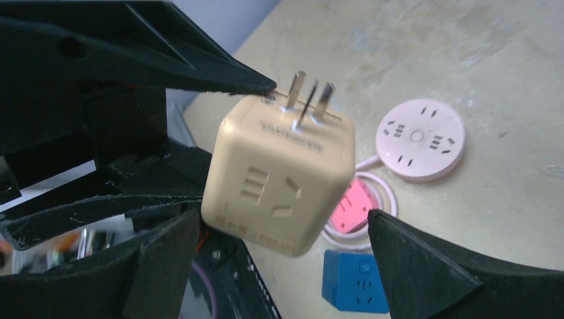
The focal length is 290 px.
Input: How far to the side of the end effector does the blue cube socket near (353, 289) lie (centimetres)? No need to be exact. Say it as you would aloud.
Output: Right: seven centimetres
Input: What's the sideways correction so the jaws line up with the white adapter near (420, 134) (centimetres)? No need to be exact. Say it as you would aloud.
Output: Right: sixteen centimetres
Input: From the camera, how far is the plug near (281, 174) (centimetres)? No need to be exact. Say it as you would aloud.
Output: Eleven centimetres
Input: How far forward of the tool tip is the white adapter near (420, 134), along the tool axis (centimetres)? No need to be exact. Say it as you would aloud.
Output: Eighteen centimetres
Input: Question for the scene: gripper goes 1.1 centimetres ahead in its facing direction — is the blue cube socket near (353, 289) still beyond it? Reply YES or NO.
Output: YES
